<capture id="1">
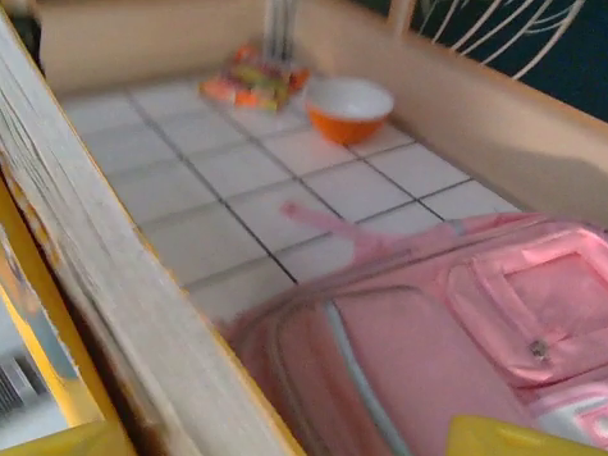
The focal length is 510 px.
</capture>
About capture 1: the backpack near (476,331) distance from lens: 0.36 meters
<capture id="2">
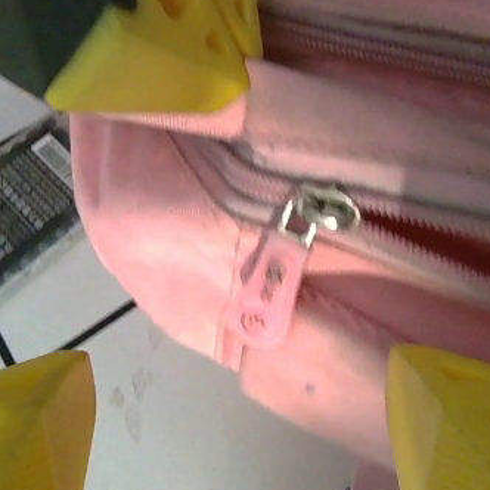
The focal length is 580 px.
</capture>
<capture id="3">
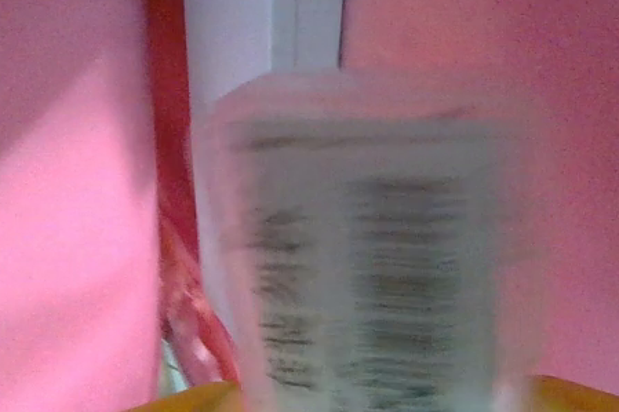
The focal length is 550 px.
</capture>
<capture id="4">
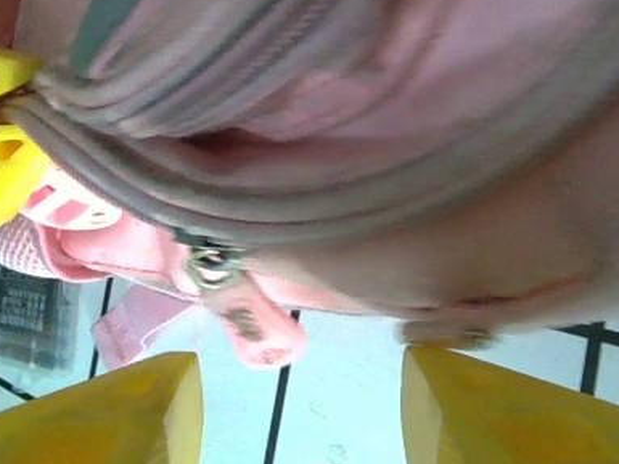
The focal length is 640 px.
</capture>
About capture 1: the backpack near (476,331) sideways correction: Right: 0.15 meters
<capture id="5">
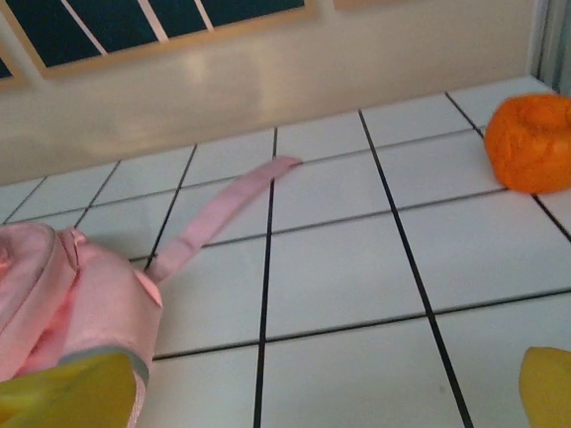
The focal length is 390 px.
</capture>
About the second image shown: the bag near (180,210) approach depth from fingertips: 0.06 meters
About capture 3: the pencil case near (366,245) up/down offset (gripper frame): Up: 0.03 meters
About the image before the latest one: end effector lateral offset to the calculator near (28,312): Left: 0.13 meters
